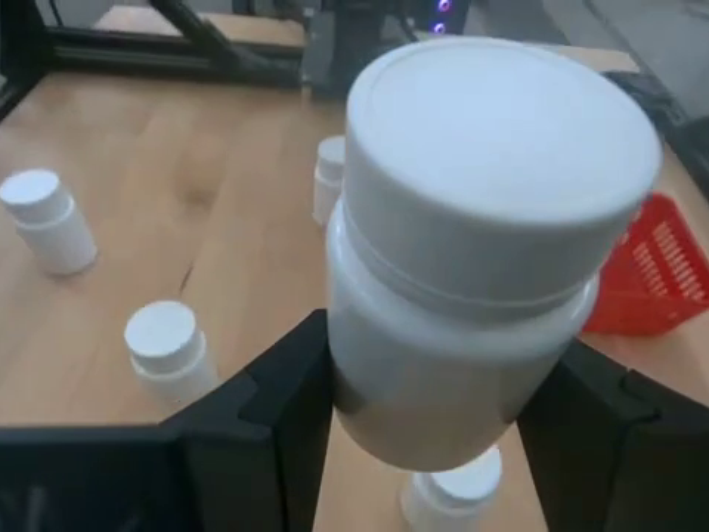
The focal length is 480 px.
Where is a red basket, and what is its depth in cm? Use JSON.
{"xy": [646, 311], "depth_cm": 33.7}
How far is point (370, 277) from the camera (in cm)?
6.5
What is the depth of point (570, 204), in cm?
5.1
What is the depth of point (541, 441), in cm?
8.2
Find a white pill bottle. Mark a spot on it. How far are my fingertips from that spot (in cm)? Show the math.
Where the fingertips would meet: at (414, 349), depth ~ 10.9 cm
White pill bottle: at (502, 169), depth ~ 5.4 cm
Forward = object depth - fingertip depth = 5.4 - 10.9 = -5.5 cm
Right of the fingertips ~ 0.5 cm
Down from the fingertips ~ -3.0 cm
Straight-line distance = sqrt(forward**2 + right**2 + down**2) = sqrt((-5.5)**2 + 0.5**2 + (-3.0)**2) = 6.3 cm
